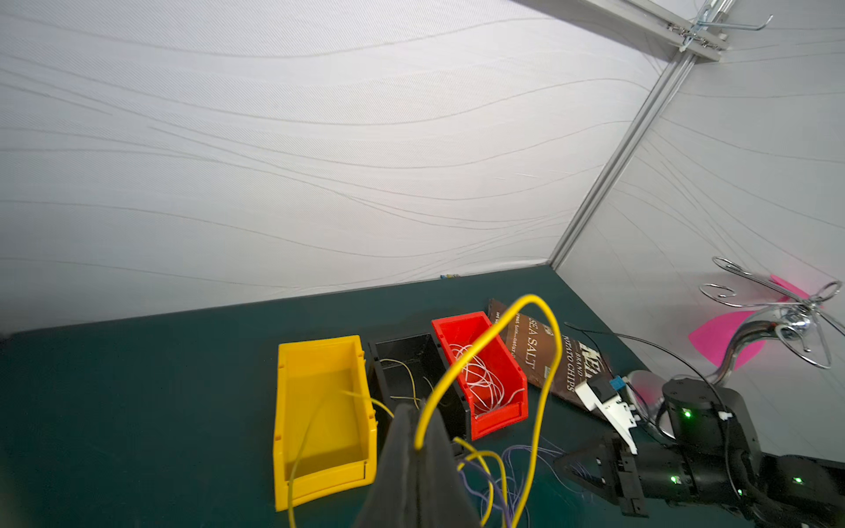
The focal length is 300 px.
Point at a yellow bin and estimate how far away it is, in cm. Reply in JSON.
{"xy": [321, 367], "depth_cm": 48.4}
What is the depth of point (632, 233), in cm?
75.3
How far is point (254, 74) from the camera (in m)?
0.372
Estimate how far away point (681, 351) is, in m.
0.674
